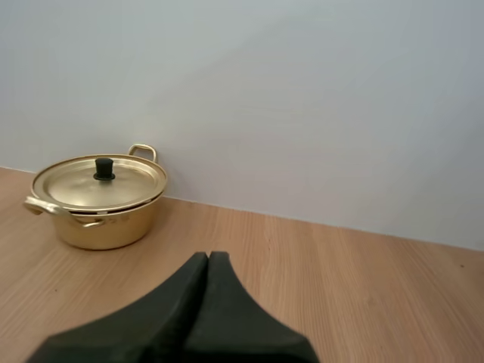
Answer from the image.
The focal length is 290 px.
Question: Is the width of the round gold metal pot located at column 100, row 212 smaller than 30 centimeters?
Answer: Yes

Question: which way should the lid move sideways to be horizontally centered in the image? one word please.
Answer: Right

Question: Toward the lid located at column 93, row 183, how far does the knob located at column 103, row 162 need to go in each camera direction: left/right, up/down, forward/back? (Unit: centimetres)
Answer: 1.1 centimeters to the left, 2.7 centimeters down and 0.4 centimeters back

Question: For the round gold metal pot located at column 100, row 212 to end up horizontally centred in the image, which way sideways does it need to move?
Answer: Right

